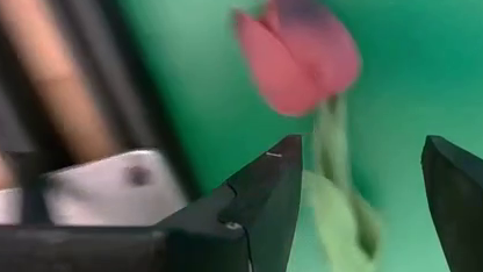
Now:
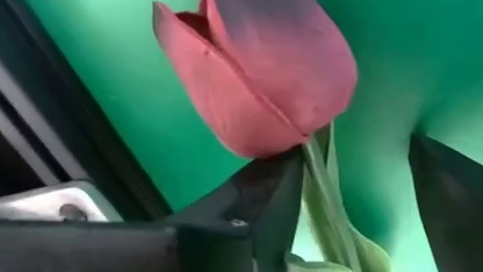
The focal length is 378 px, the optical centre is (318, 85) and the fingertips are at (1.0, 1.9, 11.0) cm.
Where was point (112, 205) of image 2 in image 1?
[173, 167]
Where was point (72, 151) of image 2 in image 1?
[148, 123]
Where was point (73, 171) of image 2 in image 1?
[146, 139]
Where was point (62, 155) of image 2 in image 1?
[139, 125]
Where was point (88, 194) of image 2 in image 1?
[155, 158]
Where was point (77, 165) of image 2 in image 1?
[149, 134]
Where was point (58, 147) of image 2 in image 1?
[138, 118]
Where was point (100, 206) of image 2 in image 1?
[163, 168]
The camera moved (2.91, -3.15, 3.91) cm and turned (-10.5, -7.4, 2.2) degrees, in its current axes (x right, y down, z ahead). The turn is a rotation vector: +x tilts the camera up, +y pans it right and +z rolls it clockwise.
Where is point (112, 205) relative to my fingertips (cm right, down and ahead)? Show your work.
Match in image 1: (173, 167)
Lens distortion: small
With the camera's turn undone = (173, 167) rotated by (10.5, 7.4, -2.2) degrees = (231, 99)
Disparity in x = 231 - 112 = 119 px
Pixels from centre = 231 - 318 = -87 px
Depth = (focal length * move right - pixels from centre * move ahead) / disparity = (378 * 2.91 - (-87) * 3.91) / 119 = (1099.98 - (-340.17)) / 119 = 1440.15 / 119 = 12.1 cm
Right of the camera = (x - centre x) * depth / focal length = (112 - 318) * 12.1 / 378 = -6.6 cm
Down from the camera = (y - centre y) * depth / focal length = (205 - 85) * 12.1 / 378 = 3.8 cm
Offset = (right, down, depth) - fingertips = (-6.6, 3.8, 12.1) - (1.0, 1.9, 11.0) = (-7.6, 1.9, 1.1) cm
Between the fingers? no
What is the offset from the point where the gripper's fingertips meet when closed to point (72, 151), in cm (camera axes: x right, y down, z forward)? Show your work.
Match in image 1: (148, 123)
Lens distortion: small
With the camera's turn undone = (148, 123) rotated by (10.5, 7.4, -2.2) degrees = (204, 59)
Disparity in x = 204 - 72 = 132 px
Pixels from centre = 204 - 318 = -114 px
Depth = (focal length * move right - pixels from centre * move ahead) / disparity = (378 * 2.91 - (-114) * 3.91) / 132 = (1099.98 - (-445.74)) / 132 = 1545.72 / 132 = 11.7 cm
Right of the camera = (x - centre x) * depth / focal length = (72 - 318) * 11.7 / 378 = -7.6 cm
Down from the camera = (y - centre y) * depth / focal length = (151 - 85) * 11.7 / 378 = 2.0 cm
Offset = (right, down, depth) - fingertips = (-7.6, 2.0, 11.7) - (1.0, 1.9, 11.0) = (-8.6, 0.1, 0.7) cm
Between the fingers? no
